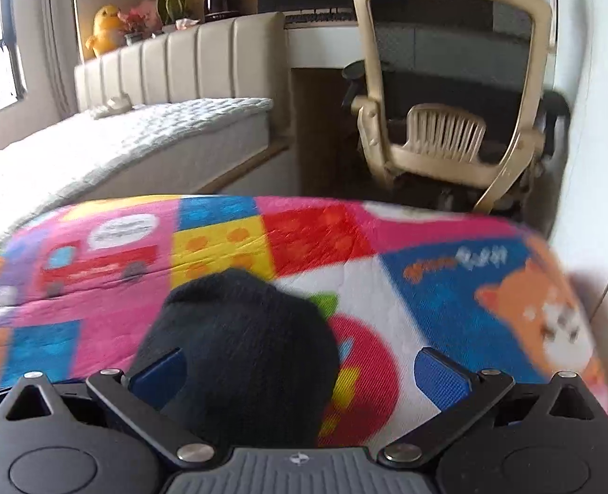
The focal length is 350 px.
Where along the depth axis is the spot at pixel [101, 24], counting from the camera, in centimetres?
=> 149.5 centimetres or so.
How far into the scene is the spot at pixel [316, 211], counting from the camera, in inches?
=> I'd estimate 15.0 inches.
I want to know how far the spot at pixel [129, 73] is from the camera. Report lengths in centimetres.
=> About 144.0 centimetres from the camera.
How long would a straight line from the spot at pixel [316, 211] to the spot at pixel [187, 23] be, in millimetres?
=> I'd say 1502 millimetres.
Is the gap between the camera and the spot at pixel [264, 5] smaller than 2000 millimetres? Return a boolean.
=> true
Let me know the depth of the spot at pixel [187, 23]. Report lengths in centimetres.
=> It's roughly 134.1 centimetres from the lens.
